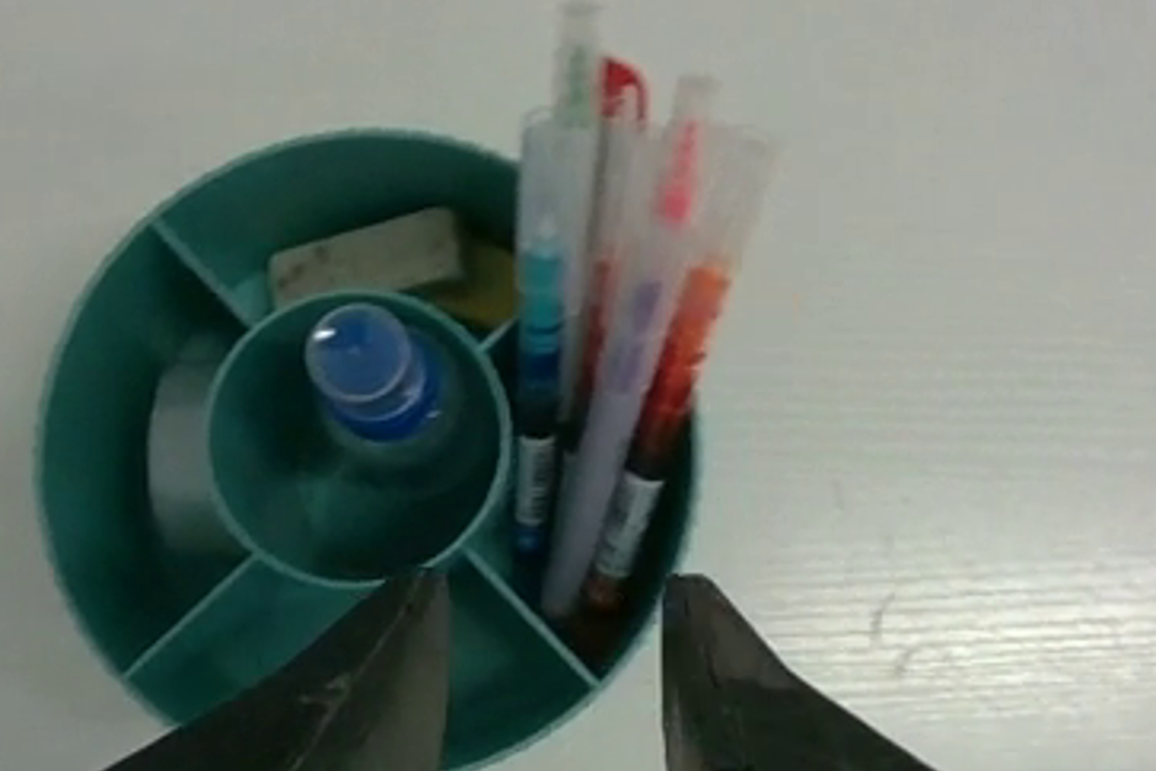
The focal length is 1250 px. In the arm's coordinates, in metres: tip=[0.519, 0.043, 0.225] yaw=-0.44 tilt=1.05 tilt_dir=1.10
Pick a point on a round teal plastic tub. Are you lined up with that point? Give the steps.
Round teal plastic tub: at (148, 587)
Spot straight below the gripper: (545, 628)
Error right in the image: about -0.094 m
Error up in the image: about 0.011 m
Image right, in the arm's axes = (cos(yaw), sin(yaw)) = (cos(-0.44), sin(-0.44)) = (0.905, -0.426)
Image up, in the arm's axes = (-sin(yaw), cos(yaw)) = (0.426, 0.905)
Move = error right * image right + error up * image up = -0.094 * (0.905, -0.426) + 0.011 * (0.426, 0.905) = (-0.080, 0.050) m
Goal = tip + move = (0.519, 0.043) + (-0.080, 0.050) = (0.439, 0.093) m
Distance to move = sqrt((-0.080)^2 + 0.050^2) = 0.094 m
Lined up (within 0.02 m)? 0.094 >= 0.02, so no
